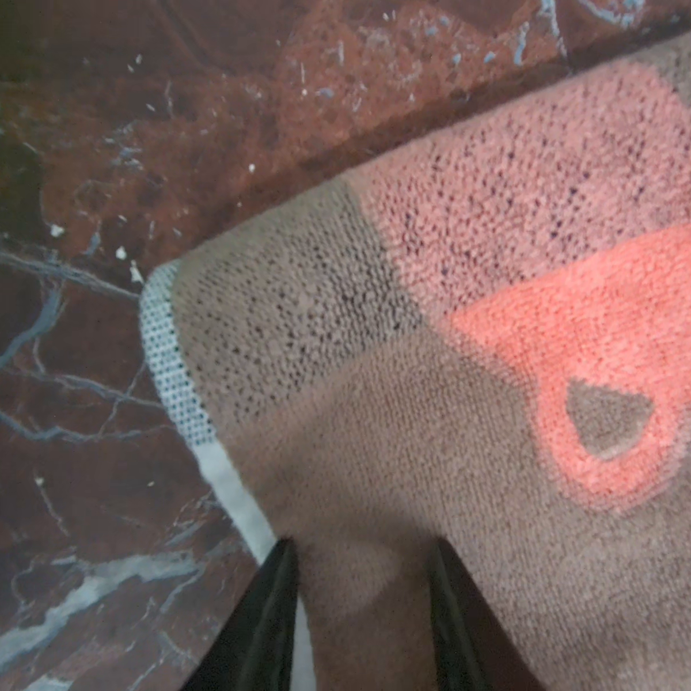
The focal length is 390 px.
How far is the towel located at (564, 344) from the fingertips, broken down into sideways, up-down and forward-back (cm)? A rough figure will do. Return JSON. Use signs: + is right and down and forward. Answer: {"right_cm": 5, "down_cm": -5, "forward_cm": 2}
